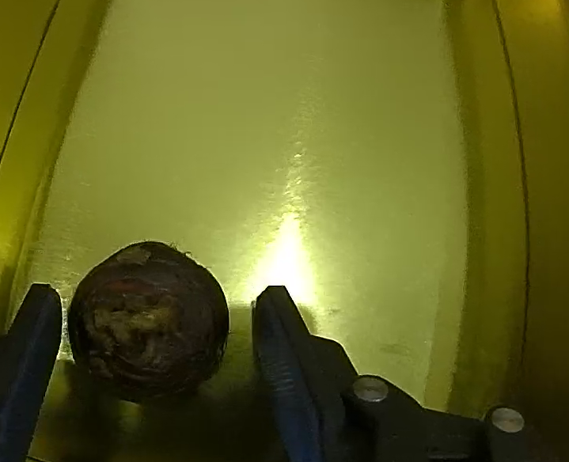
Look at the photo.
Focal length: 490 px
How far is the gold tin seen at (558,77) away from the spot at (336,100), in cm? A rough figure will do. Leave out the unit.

8

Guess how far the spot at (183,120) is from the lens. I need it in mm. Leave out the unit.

147

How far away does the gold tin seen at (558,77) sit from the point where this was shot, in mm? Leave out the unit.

135

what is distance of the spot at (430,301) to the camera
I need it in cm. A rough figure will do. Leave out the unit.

14

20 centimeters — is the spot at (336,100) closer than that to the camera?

yes

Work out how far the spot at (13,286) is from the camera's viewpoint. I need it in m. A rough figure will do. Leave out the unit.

0.13

